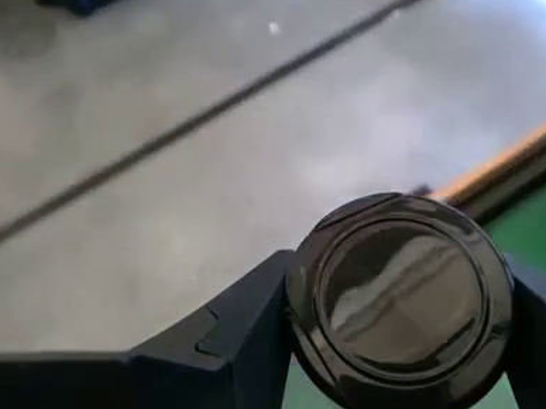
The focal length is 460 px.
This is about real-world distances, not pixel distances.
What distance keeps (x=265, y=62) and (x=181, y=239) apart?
2.819 feet

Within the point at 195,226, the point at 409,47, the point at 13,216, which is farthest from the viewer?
the point at 13,216

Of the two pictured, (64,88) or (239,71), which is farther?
(64,88)

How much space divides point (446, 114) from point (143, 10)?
69.56 inches

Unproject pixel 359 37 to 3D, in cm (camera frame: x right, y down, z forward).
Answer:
(35.9, -69.6, 185.6)

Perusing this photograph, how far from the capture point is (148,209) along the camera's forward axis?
5.432ft

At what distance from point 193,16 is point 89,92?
2.039 ft

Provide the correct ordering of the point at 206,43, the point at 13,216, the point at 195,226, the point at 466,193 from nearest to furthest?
the point at 466,193 < the point at 195,226 < the point at 13,216 < the point at 206,43

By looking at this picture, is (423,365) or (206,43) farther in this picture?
(206,43)

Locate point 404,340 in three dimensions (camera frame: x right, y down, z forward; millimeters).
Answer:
(23, 24, 79)

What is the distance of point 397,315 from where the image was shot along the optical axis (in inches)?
3.18

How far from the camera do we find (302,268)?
89 millimetres

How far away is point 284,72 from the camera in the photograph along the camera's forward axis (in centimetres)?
186.0

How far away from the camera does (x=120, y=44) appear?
2.355 metres

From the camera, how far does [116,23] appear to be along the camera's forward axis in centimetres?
249.2

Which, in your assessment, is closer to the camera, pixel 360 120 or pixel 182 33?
pixel 360 120

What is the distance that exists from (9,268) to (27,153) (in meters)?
0.581

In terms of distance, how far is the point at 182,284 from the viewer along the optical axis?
1.434 m

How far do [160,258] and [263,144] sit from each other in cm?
52.6

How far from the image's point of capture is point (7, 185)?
1.976 metres

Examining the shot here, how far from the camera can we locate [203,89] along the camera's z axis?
195.3cm

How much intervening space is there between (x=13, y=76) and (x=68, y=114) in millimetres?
588

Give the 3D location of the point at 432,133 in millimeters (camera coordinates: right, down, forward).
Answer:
(531, -238, 1461)
